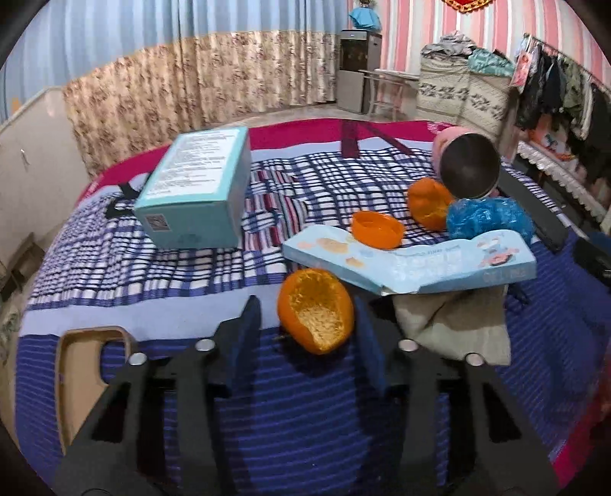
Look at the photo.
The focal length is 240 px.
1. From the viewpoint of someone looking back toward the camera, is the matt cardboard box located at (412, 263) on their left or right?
left
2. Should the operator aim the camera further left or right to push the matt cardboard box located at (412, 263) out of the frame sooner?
left
